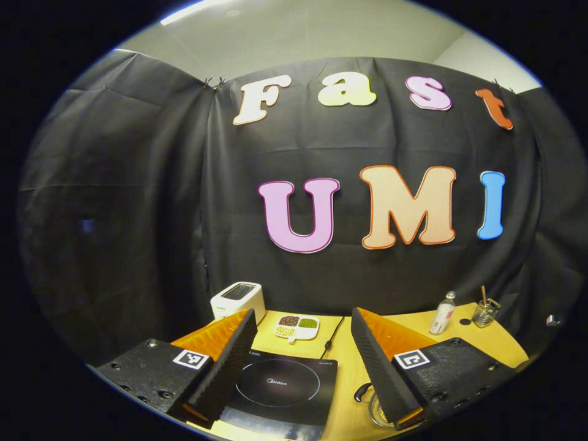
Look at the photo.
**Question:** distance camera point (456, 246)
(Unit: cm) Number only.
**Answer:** 51.4

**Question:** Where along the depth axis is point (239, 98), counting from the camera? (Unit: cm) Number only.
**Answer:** 73.1

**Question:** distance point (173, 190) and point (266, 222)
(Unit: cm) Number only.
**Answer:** 40.8

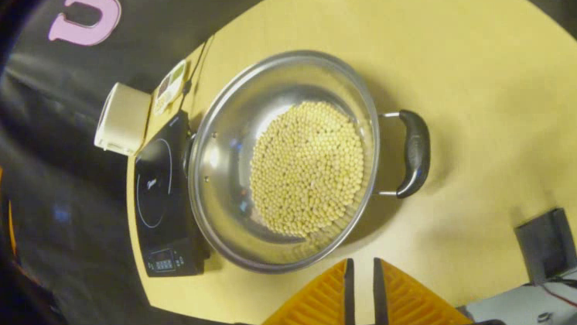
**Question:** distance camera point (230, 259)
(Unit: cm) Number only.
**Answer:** 26.2

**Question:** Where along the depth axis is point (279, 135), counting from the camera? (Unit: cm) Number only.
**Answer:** 35.0

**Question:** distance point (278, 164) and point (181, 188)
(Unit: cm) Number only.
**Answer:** 19.1

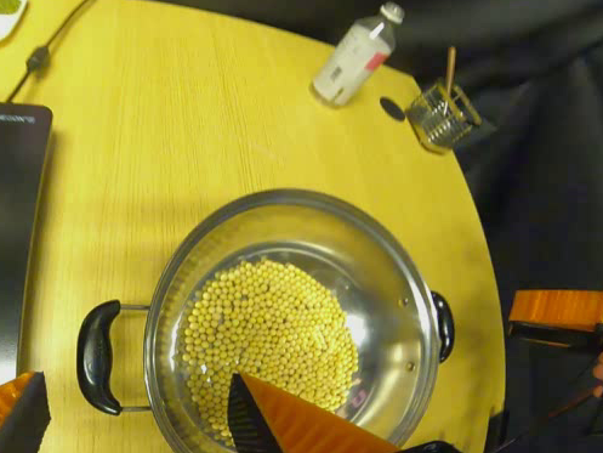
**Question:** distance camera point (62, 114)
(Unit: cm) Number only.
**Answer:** 29.6

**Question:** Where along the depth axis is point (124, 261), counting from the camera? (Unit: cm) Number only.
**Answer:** 27.5

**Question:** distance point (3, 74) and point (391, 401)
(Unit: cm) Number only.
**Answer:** 51.8

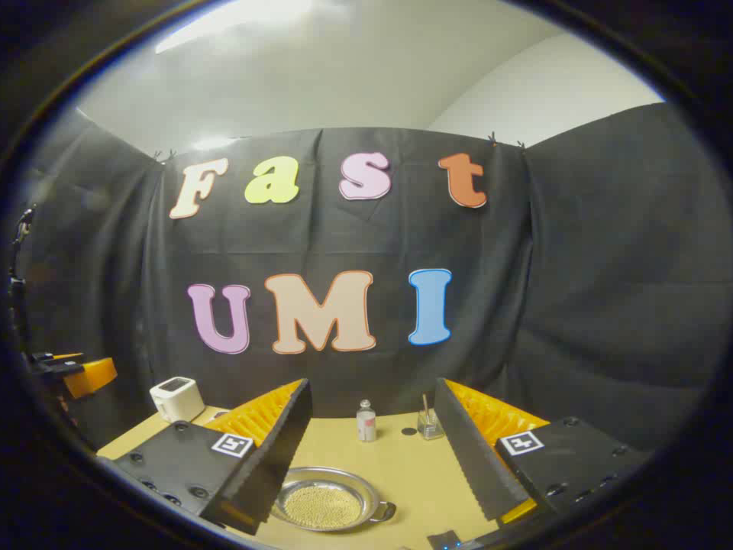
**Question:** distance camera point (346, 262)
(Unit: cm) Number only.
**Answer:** 84.5

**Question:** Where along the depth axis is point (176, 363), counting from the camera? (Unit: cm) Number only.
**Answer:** 65.2

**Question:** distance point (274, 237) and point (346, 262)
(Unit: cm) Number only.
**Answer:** 26.9

